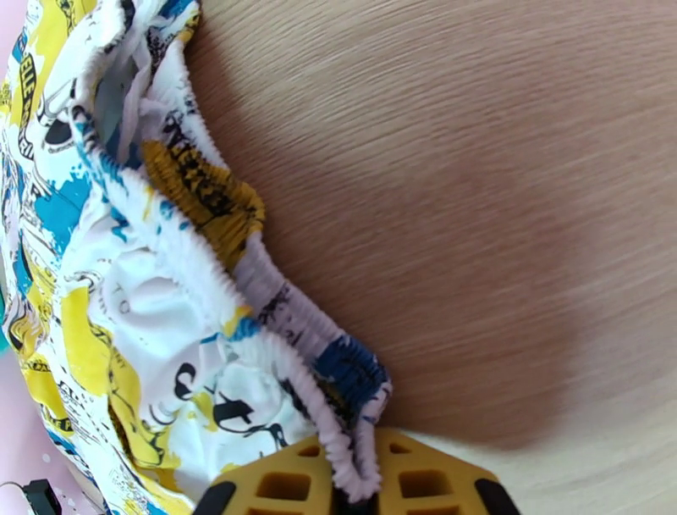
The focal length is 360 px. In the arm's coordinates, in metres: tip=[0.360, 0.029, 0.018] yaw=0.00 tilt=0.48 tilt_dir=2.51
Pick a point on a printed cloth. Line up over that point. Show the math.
Printed cloth: pixel (177, 362)
Going straight down, the gripper lands at: (373, 421)
Gap right in the image ≈ -0.064 m
Gap up in the image ≈ 0.013 m
Image right, in the arm's axes = (cos(yaw), sin(yaw)) = (cos(0.00), sin(0.00)) = (1.000, 0.000)
Image up, in the arm's axes = (-sin(yaw), cos(yaw)) = (0.000, 1.000)
Move = gap right * image right + gap up * image up = -0.064 * (1.000, 0.000) + 0.013 * (0.000, 1.000) = (-0.064, 0.013) m
Target = tip + move = (0.360, 0.029) + (-0.064, 0.013) = (0.296, 0.042) m
Length of the move = sqrt((-0.064)^2 + 0.013^2) = 0.065 m
Lined up already (within 0.02 m)? 0.065 >= 0.02, so no
